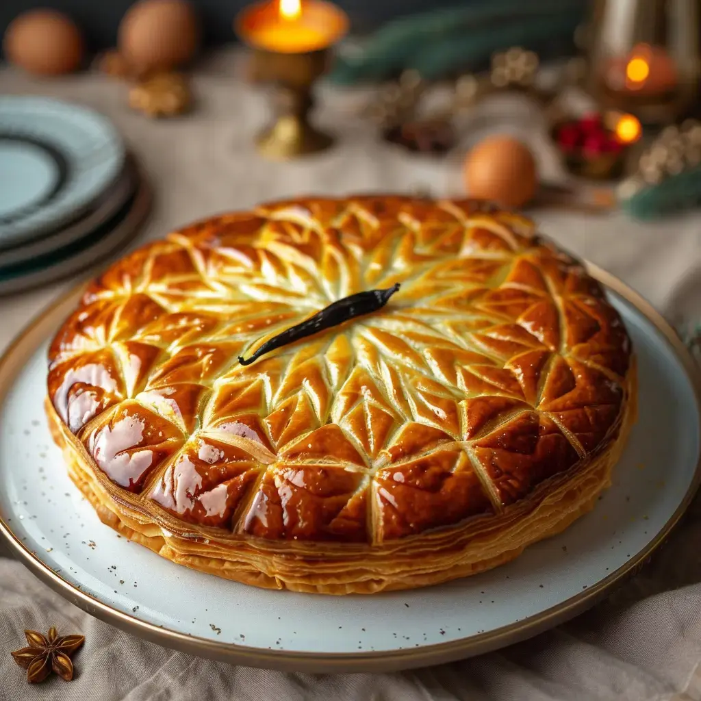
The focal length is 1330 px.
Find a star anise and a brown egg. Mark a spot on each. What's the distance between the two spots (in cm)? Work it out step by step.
Star anise: at (48, 654), depth: about 58.5 cm
Brown egg: at (501, 172), depth: about 80.2 cm
Offset across the image: about 32.8 cm
Depth offset = 80.2 - 58.5 = 21.7 cm
Distance = sqrt(offset across the image^2 + depth offset^2) = sqrt(32.8^2 + 21.7^2) = 39.3 cm
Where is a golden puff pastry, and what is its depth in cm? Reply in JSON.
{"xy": [345, 398], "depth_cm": 58.4}
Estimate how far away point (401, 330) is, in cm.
61.2
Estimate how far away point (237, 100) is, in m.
0.945
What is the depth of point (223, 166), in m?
0.876
